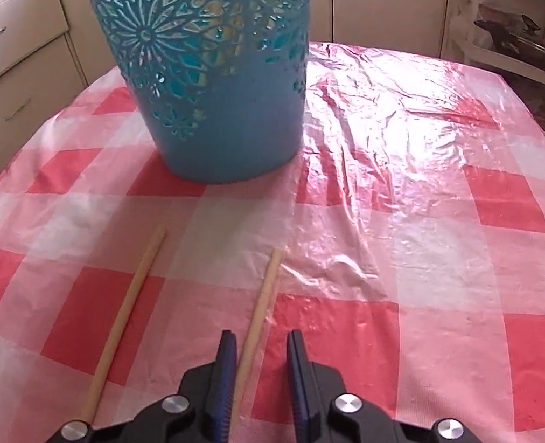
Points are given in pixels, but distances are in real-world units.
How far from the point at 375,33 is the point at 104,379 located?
45.38 inches

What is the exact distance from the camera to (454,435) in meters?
0.057

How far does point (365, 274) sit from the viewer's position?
0.146 m

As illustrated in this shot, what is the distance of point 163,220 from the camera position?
18.2 cm

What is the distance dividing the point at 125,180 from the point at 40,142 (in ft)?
0.503

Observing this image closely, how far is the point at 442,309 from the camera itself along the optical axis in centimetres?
13.1

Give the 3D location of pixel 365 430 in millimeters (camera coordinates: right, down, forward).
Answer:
(22, 47, 63)

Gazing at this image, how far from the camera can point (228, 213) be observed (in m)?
0.182

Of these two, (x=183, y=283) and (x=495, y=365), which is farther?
(x=183, y=283)

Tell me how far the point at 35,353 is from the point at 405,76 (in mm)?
372

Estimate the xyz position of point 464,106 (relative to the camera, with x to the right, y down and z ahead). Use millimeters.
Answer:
(174, -110, 254)

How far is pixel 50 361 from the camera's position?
0.123 m

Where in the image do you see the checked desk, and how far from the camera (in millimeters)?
(425, 245), 156 millimeters

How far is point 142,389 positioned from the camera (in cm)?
11.5

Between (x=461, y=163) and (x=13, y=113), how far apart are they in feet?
4.557

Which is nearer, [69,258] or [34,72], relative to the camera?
[69,258]

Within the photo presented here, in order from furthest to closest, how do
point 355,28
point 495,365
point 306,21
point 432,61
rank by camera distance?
1. point 355,28
2. point 432,61
3. point 306,21
4. point 495,365

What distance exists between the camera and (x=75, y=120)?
290 millimetres
